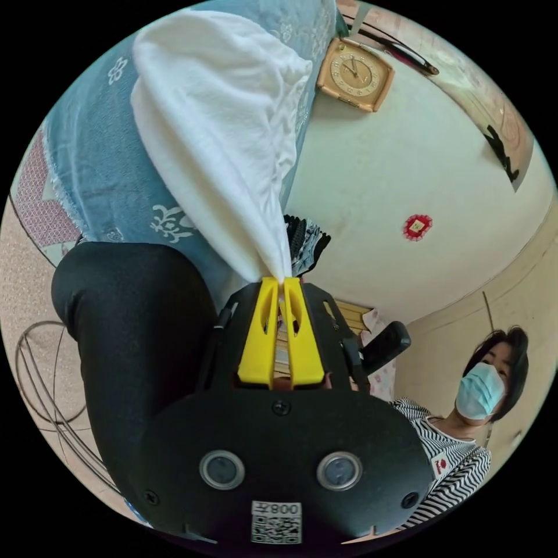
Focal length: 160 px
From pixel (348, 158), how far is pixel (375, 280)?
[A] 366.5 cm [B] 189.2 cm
B
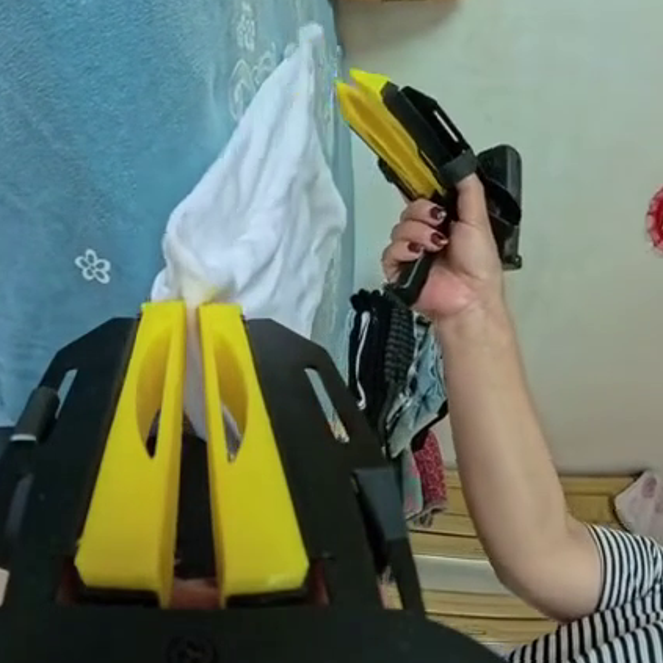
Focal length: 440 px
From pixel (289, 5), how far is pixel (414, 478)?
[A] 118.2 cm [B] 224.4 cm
B
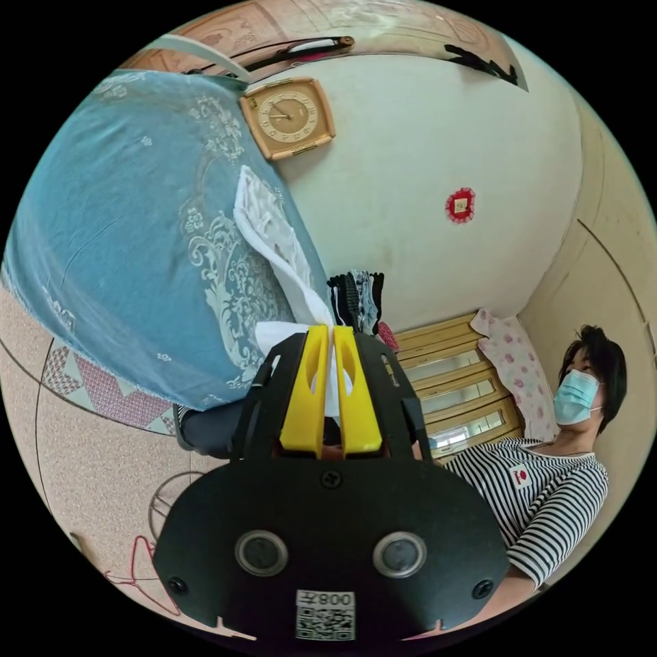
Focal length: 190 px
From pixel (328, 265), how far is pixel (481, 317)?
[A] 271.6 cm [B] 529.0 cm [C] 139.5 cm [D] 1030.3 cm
A
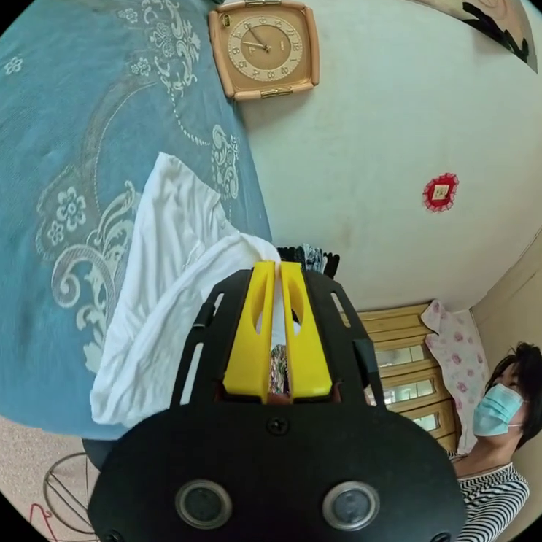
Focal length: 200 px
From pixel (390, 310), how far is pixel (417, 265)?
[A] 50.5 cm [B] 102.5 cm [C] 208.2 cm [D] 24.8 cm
B
